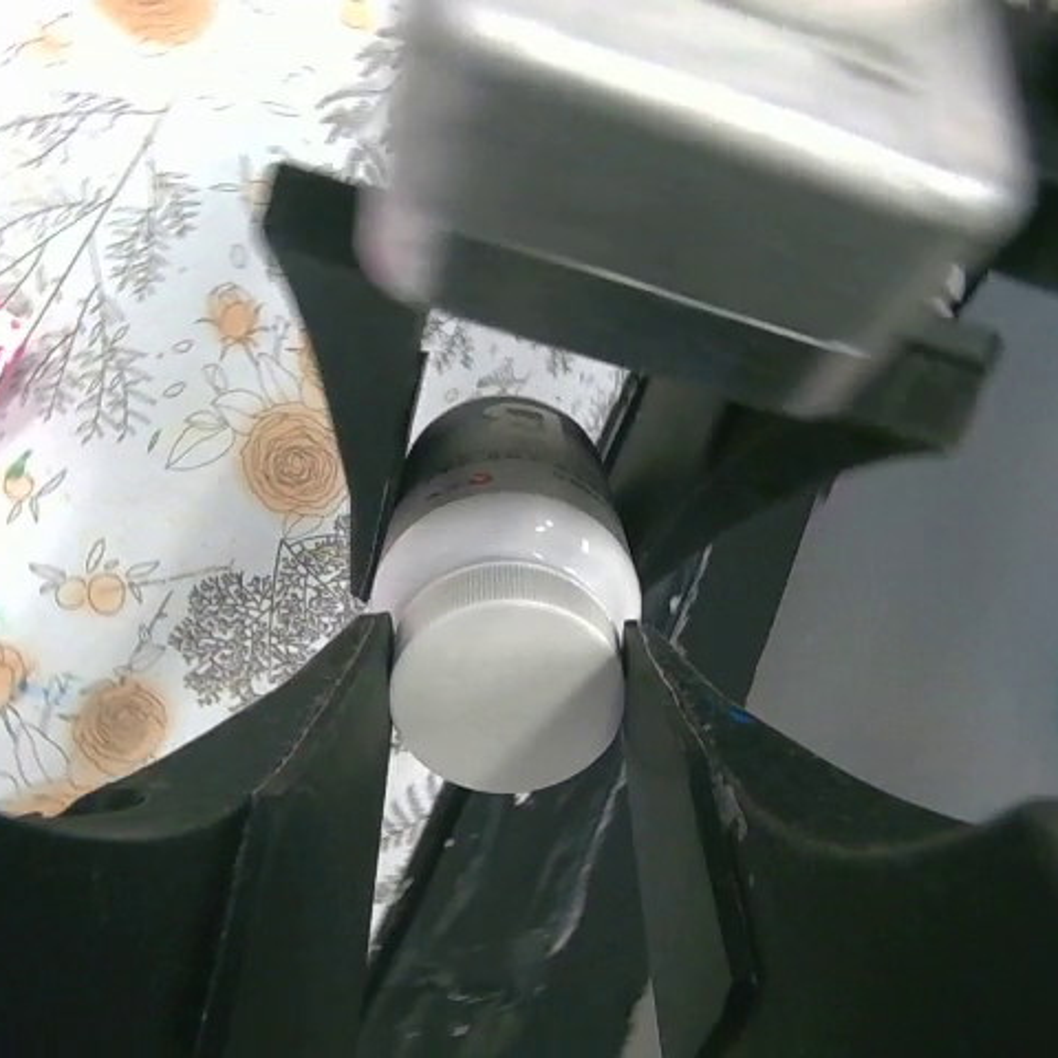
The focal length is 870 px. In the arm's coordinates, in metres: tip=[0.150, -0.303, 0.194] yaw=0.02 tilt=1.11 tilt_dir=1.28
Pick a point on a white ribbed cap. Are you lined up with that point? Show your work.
White ribbed cap: at (508, 671)
Spot straight below the gripper: (248, 651)
Gap right in the picture ~ -0.006 m (as if seen from straight overhead; perspective puts the point's pixel right of the landing spot)
Gap up in the picture ~ -0.005 m
Picture right, in the arm's axes = (cos(yaw), sin(yaw)) = (cos(0.02), sin(0.02)) = (1.000, 0.020)
Picture up, in the arm's axes = (-sin(yaw), cos(yaw)) = (-0.020, 1.000)
Move = gap right * picture right + gap up * picture up = -0.006 * (1.000, 0.020) + (-0.005) * (-0.020, 1.000) = (-0.006, -0.005) m
Goal = tip + move = (0.150, -0.303) + (-0.006, -0.005) = (0.144, -0.308) m
Distance to move = sqrt((-0.006)**2 + (-0.005)**2) = 0.008 m
Lined up (within 0.02 m)? 0.008 < 0.02, so yes
